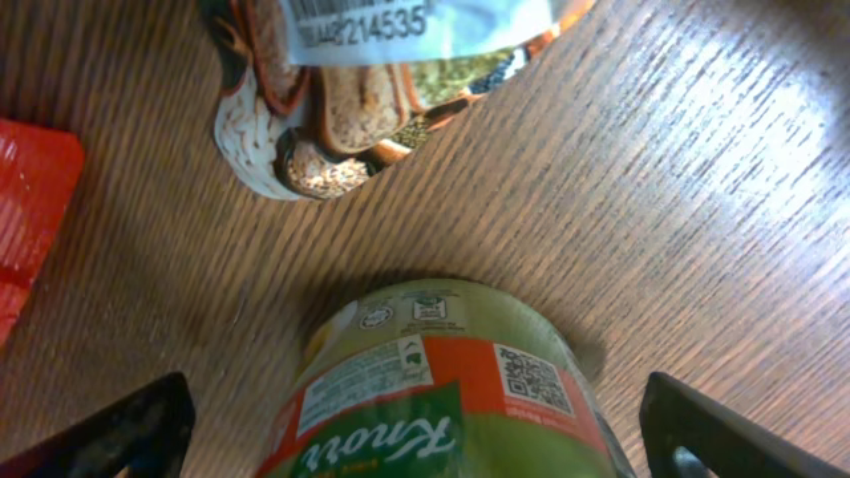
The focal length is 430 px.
What's the distance between the gripper's fingertips and the knorr can at pixel (x=444, y=392)? (in millimetres) No need to be exact. -> about 39 mm
